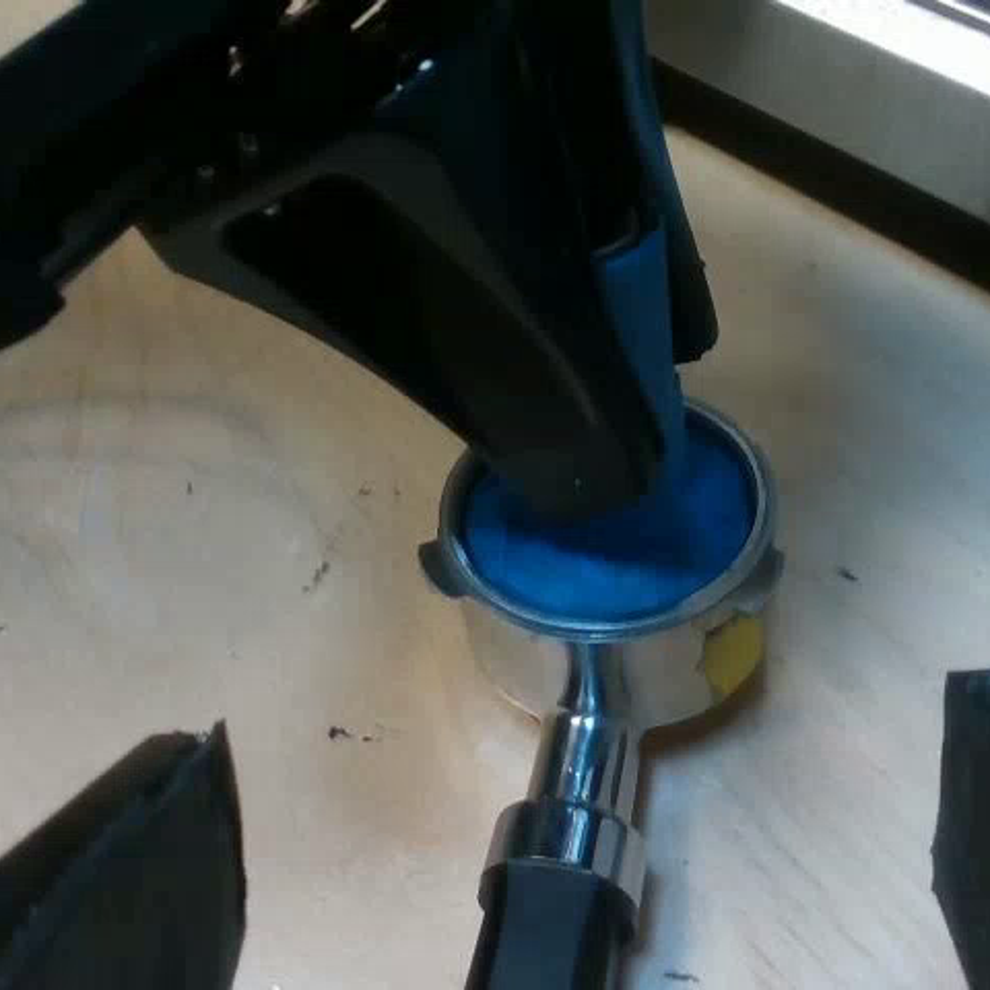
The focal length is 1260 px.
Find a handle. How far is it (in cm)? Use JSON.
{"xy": [555, 927], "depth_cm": 19.3}
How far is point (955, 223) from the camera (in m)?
0.284
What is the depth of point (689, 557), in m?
0.212
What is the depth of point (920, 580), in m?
0.251
